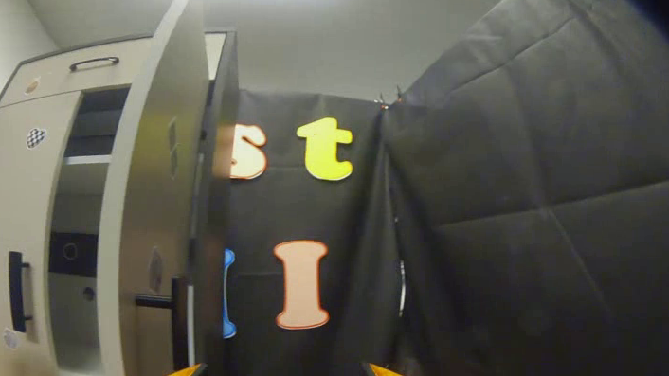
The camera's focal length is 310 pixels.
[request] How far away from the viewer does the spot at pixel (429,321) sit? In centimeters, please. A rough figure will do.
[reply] 68 centimeters
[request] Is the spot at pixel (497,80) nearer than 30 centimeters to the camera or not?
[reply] Nope
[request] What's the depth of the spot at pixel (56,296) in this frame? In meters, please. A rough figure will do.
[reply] 0.44 meters
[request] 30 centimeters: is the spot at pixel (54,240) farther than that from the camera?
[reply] Yep
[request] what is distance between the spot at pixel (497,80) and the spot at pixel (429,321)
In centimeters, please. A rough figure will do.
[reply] 68 centimeters
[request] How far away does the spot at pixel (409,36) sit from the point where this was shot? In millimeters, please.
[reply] 1312 millimeters
